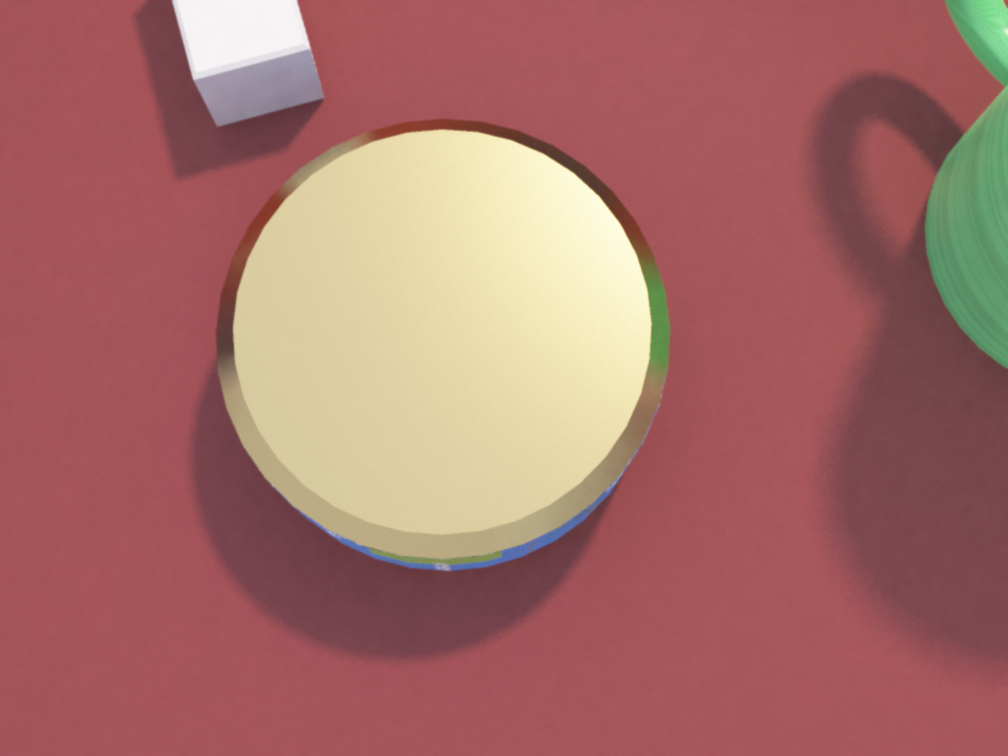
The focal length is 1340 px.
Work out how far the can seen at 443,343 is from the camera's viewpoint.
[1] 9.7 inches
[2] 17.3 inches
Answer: 1
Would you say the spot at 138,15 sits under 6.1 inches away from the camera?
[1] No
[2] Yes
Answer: 1
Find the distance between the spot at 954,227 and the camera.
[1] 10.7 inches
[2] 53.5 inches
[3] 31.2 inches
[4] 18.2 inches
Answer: 1
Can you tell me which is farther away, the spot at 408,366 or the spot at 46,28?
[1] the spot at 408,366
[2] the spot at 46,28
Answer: 2
